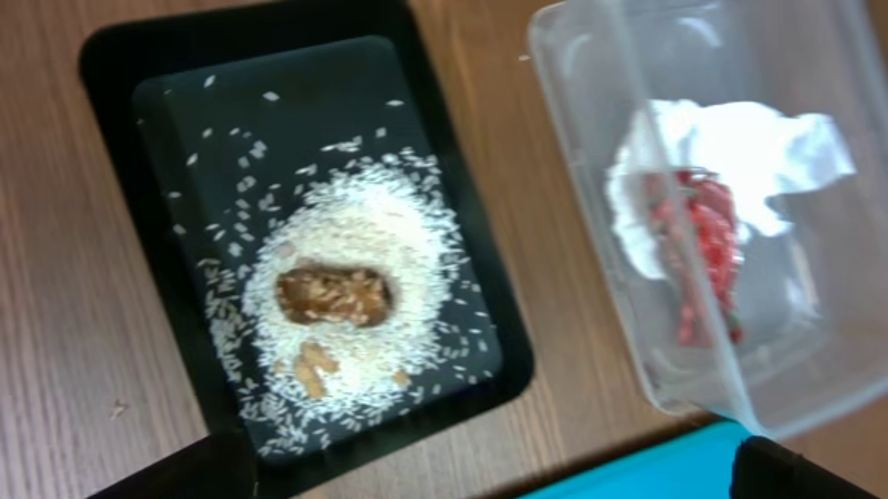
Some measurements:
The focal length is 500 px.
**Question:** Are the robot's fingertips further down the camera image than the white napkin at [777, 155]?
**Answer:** yes

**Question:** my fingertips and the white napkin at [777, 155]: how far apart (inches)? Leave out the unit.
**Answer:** 15.3

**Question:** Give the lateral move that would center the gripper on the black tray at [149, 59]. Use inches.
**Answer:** left: 8.0

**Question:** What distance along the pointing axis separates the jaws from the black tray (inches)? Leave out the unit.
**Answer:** 9.8

